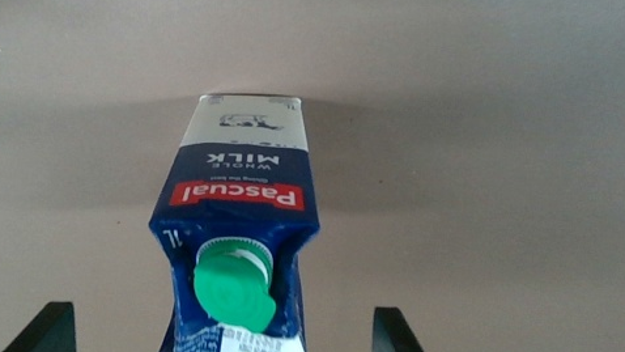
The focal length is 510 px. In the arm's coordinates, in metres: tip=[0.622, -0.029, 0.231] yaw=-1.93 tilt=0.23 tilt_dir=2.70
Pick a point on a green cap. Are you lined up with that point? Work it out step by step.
Green cap: at (233, 271)
Where the gripper would land: (230, 287)
Offset right in the picture ≈ 0.002 m
Offset up in the picture ≈ 0.006 m
Picture right, in the arm's axes = (cos(yaw), sin(yaw)) = (cos(-1.93), sin(-1.93)) = (-0.352, -0.936)
Picture up, in the arm's axes = (-sin(yaw), cos(yaw)) = (0.936, -0.352)
Move = offset right · picture right + offset up · picture up = 0.002 · (-0.352, -0.936) + 0.006 · (0.936, -0.352) = (0.005, -0.004) m
Goal = tip + move = (0.622, -0.029) + (0.005, -0.004) = (0.627, -0.033) m
Distance to move = √(0.005² + (-0.004)²) = 0.006 m
Lined up (within 0.02 m)? 0.006 < 0.02, so yes
